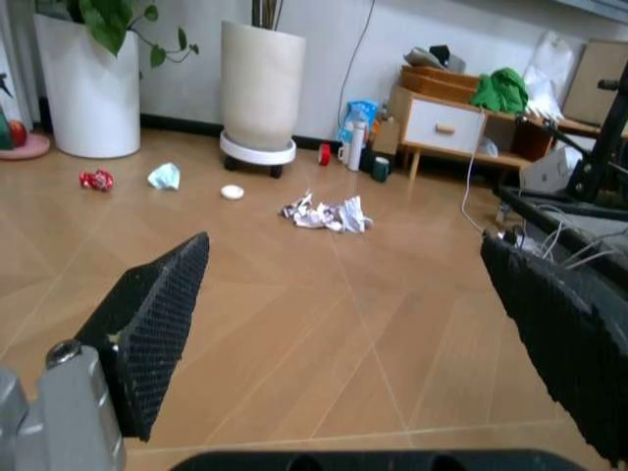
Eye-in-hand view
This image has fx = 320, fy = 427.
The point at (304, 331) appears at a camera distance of 81.4 cm.
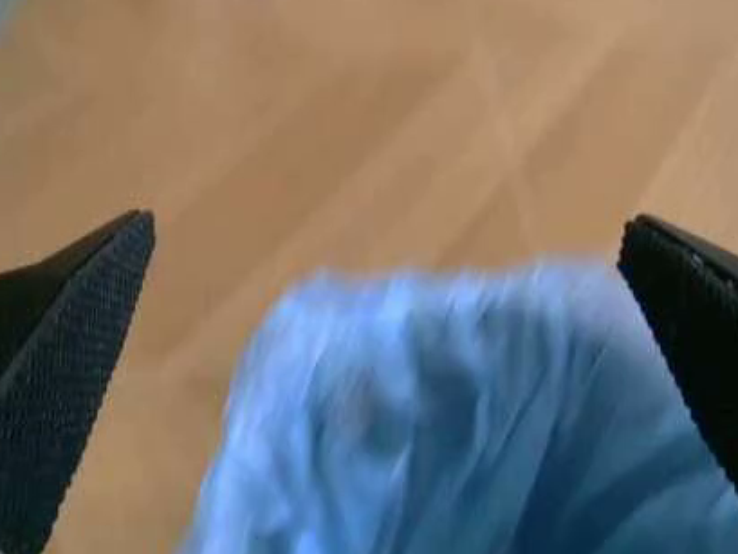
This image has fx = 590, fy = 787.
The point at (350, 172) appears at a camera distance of 72.5 cm.
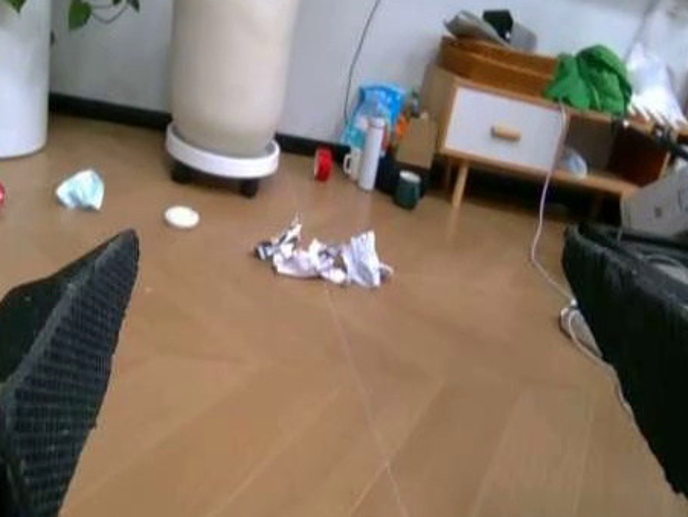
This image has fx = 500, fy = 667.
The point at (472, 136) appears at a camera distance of 192.3 cm.
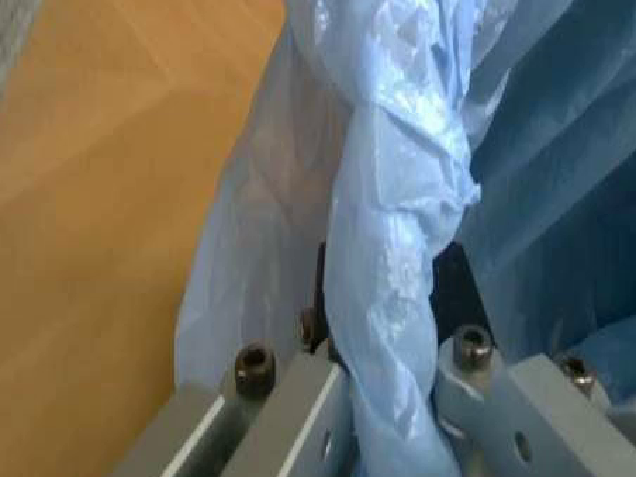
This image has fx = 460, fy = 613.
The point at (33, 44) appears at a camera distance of 60.0 cm.
